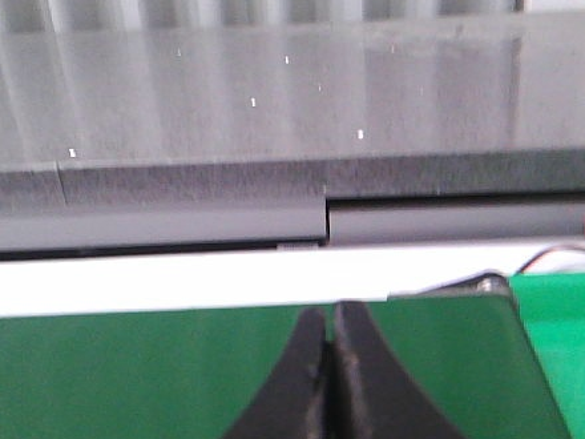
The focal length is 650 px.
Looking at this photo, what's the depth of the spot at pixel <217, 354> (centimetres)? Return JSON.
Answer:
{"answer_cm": 37.7}
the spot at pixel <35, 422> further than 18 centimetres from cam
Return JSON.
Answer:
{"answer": true}
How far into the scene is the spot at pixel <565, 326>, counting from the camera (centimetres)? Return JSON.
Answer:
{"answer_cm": 46.0}
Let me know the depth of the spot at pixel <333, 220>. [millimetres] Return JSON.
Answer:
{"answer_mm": 570}
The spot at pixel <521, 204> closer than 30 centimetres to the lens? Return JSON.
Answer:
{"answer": false}
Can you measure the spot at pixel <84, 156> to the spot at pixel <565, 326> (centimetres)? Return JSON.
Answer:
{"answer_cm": 40.5}
